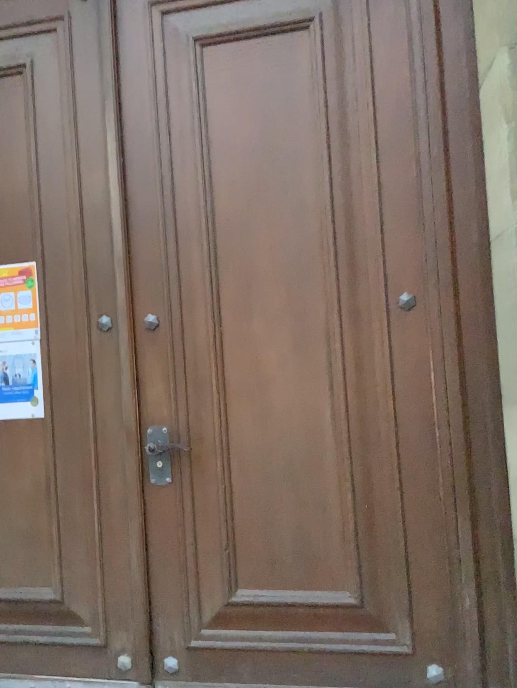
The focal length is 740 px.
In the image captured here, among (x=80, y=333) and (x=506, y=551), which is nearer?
(x=506, y=551)

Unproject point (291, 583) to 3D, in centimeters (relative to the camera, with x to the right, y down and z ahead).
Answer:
(12, 85, 265)

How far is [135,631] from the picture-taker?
2776mm

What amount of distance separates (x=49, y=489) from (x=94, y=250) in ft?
3.07

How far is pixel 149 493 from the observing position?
2.76 m

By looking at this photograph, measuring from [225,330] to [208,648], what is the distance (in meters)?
1.16

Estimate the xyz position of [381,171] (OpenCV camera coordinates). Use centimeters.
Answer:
(43, -60, 256)

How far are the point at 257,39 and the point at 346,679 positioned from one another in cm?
230

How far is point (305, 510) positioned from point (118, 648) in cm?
90

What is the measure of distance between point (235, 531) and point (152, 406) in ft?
1.80

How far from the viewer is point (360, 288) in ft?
8.47

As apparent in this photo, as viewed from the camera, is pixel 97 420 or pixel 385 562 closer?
pixel 385 562

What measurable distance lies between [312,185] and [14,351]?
133cm

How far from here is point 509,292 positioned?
6.88 feet

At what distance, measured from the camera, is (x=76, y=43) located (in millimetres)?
2805

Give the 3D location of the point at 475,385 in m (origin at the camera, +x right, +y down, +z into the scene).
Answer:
(0.72, 0.14, 2.47)

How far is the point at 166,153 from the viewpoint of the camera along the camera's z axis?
108 inches

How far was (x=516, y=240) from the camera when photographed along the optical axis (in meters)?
2.08

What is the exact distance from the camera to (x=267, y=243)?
2656 mm

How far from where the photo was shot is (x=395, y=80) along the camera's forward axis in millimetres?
2537
